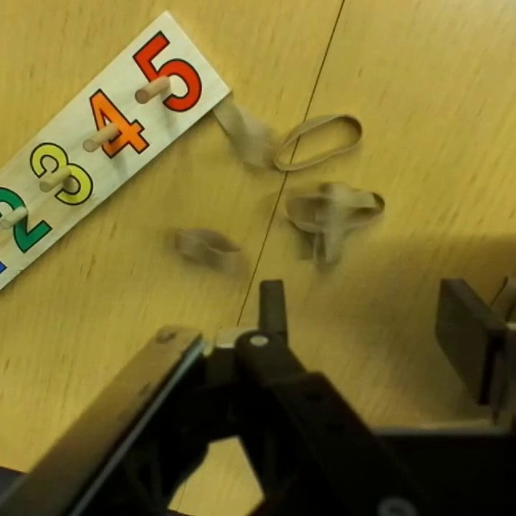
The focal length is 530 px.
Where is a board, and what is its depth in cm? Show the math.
Location: (190, 51)
Opposite edges: (46, 125), (112, 194)
Apparent span = sqrt((112 - 46)^2 + (194 - 125)^2) = 95 px
Actual span ≈ 5.4 cm
Distance from the camera = focal length * actual span / apparent span = 530 * 5.4 / 95 = 30.1 cm
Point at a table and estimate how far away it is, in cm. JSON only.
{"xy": [426, 64], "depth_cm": 29.1}
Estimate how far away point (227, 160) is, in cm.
31.9
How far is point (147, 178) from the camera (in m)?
0.327
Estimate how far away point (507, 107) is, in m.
0.298
